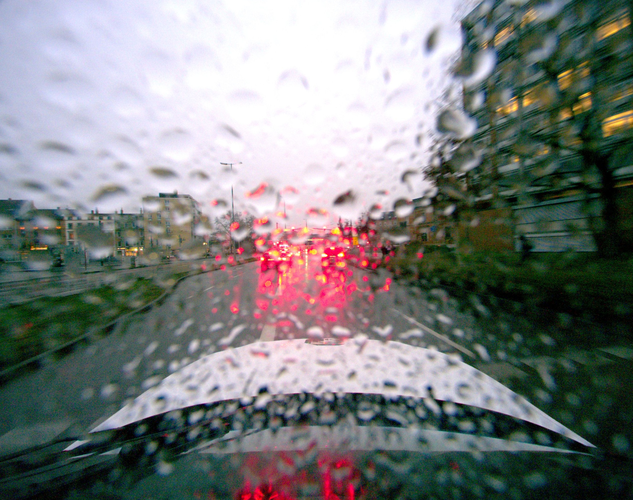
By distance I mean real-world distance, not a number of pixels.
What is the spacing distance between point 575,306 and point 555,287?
538 mm

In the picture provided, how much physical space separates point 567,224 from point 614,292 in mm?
22630

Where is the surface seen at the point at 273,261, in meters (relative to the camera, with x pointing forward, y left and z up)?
(18.96, 3.80, -0.99)

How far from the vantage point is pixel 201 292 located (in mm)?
8967

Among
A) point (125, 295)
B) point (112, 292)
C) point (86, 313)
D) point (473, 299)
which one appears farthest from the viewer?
point (112, 292)

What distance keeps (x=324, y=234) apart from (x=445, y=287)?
19314 millimetres

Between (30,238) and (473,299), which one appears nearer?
(473,299)

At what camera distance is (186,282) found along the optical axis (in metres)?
11.7

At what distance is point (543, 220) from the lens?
21938 mm

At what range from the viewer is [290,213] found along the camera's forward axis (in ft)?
167

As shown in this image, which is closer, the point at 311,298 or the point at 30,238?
the point at 311,298

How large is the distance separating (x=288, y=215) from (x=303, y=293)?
44.1 meters

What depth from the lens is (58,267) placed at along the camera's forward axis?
80.6ft

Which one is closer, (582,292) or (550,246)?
(582,292)

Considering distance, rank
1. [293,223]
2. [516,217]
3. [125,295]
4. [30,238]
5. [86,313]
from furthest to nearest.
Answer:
[30,238] > [293,223] > [516,217] > [125,295] > [86,313]

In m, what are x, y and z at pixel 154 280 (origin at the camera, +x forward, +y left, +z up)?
(11.79, 8.27, -1.55)

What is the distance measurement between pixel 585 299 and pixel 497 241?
2465cm

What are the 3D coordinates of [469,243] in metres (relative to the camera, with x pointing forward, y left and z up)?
(28.21, -17.66, 0.60)

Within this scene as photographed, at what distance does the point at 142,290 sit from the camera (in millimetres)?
9450

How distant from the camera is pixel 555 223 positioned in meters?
21.3

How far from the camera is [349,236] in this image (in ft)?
88.5

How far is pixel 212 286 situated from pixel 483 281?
10189 millimetres

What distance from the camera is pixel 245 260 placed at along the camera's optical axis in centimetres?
3270
